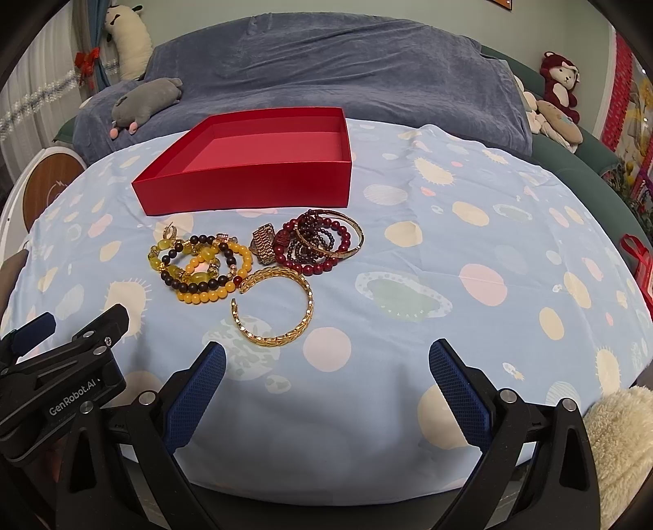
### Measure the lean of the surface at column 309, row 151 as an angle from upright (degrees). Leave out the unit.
89

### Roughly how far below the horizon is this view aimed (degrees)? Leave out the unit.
48

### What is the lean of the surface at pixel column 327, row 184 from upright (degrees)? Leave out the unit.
1

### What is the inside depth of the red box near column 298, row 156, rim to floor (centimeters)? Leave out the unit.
4.7

